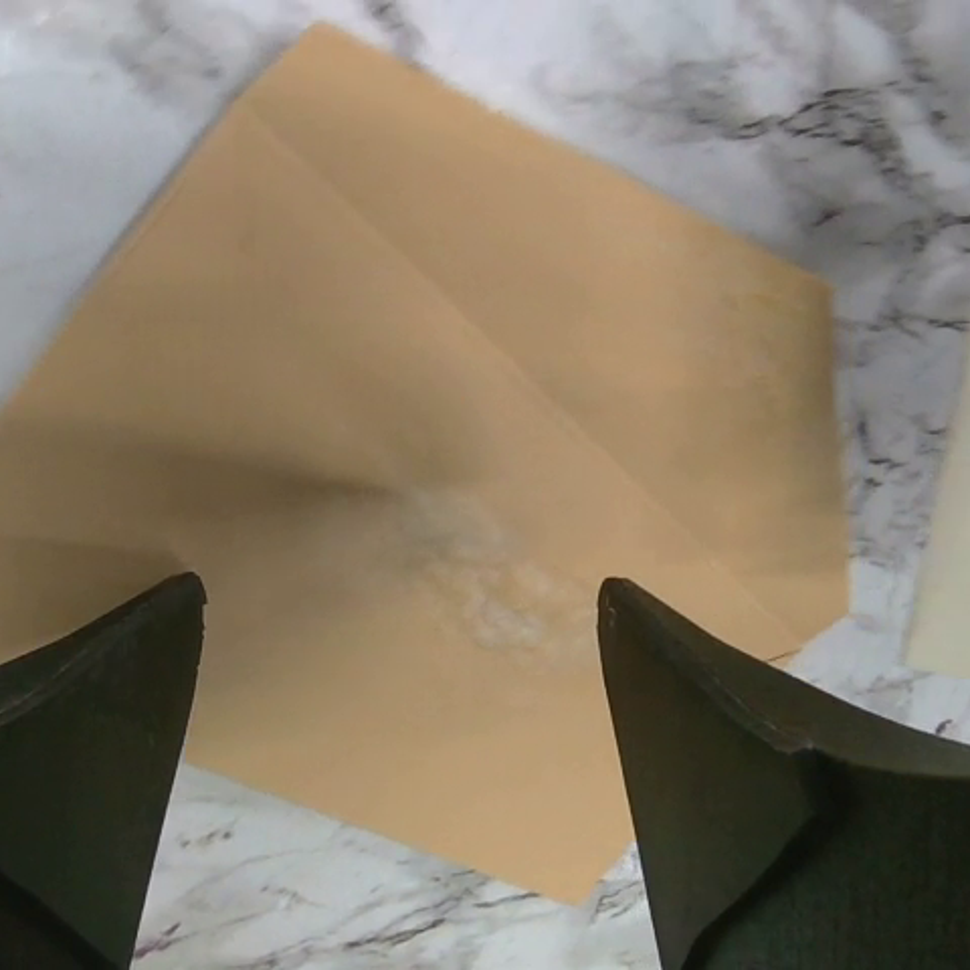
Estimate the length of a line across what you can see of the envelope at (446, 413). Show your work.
Actual size ≈ 15.6 cm
Edge pixels: (257, 786), (579, 154)
Size in the image = √((579 − 257)² + (786 − 154)²) = 709 px
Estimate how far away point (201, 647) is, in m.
0.149
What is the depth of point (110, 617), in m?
0.121
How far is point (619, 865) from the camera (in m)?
0.259
